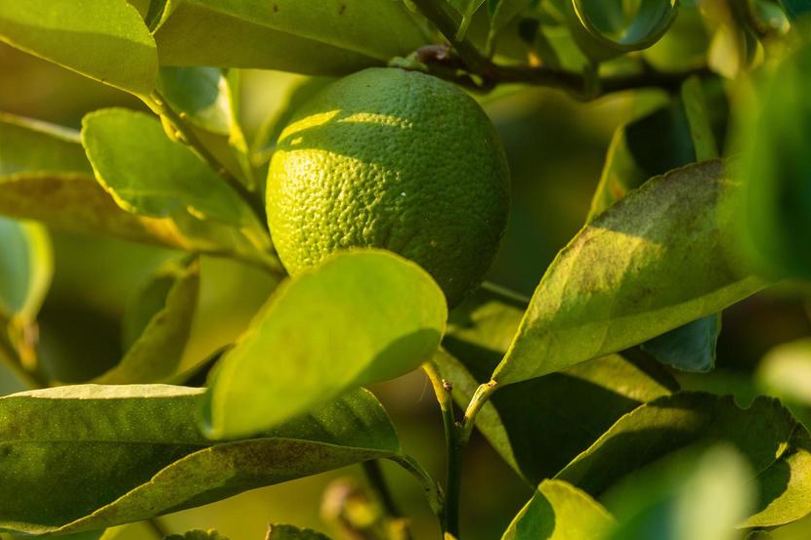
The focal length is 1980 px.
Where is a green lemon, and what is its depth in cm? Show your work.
Pixel: (392, 178)
Edge pixels: (271, 158), (506, 195)
Apparent span = √((506 - 271)² + (195 - 158)²) = 238 px
Real span ≈ 4.7 cm
Depth = focal length × real span / apparent span = 1980 × 4.7 / 238 = 39.1 cm
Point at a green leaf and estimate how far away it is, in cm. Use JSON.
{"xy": [142, 455], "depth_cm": 39.3}
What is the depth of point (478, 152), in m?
0.396
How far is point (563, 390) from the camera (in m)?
0.438
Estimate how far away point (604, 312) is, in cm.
37.4
